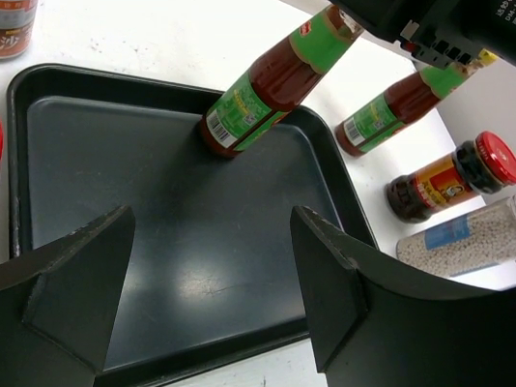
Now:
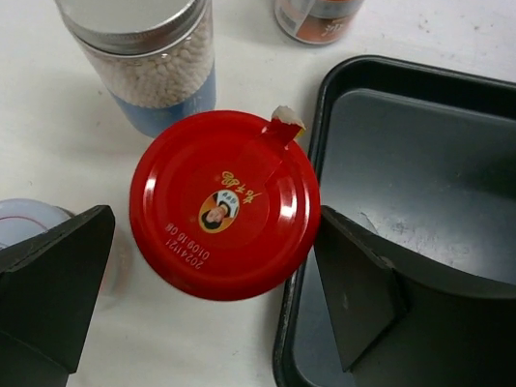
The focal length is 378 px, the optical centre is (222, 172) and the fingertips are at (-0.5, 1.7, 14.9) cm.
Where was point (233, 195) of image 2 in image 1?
out of view
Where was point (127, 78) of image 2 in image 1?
out of view
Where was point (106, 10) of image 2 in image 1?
out of view
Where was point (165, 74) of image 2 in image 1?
out of view
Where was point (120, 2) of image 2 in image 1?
out of view
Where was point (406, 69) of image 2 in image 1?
[88, 75]
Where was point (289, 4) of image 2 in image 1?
out of view
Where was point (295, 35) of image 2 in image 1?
out of view
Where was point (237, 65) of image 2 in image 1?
out of view
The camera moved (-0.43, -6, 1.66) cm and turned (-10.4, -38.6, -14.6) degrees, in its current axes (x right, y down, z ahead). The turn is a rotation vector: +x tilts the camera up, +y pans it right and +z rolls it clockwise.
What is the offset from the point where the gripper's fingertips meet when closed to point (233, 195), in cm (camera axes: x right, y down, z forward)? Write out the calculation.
In image 1: out of view, so can't triangulate
Depth by eye ≈ 12.8 cm
Right of the camera = (x − centre x) × depth ÷ focal length = (233 − 222) × 12.8 ÷ 378 = 0.4 cm
Down from the camera = (y − centre y) × depth ÷ focal length = (195 − 172) × 12.8 ÷ 378 = 0.8 cm
Offset = (right, down, depth) − fingertips = (0.4, 0.8, 12.8) − (-0.5, 1.7, 14.9) = (0.9, -0.9, -2.1) cm
Would closing now pinch that exact spot? no
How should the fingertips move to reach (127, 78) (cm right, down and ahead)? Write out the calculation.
In image 1: out of view, so can't triangulate
Depth by eye ≈ 15.7 cm
Right of the camera = (x − centre x) × depth ÷ focal length = (127 − 222) × 15.7 ÷ 378 = -3.9 cm
Down from the camera = (y − centre y) × depth ÷ focal length = (78 − 172) × 15.7 ÷ 378 = -3.9 cm
Offset = (right, down, depth) − fingertips = (-3.9, -3.9, 15.7) − (-0.5, 1.7, 14.9) = (-3.4, -5.6, 0.8) cm
Would closing now pinch that exact spot? no
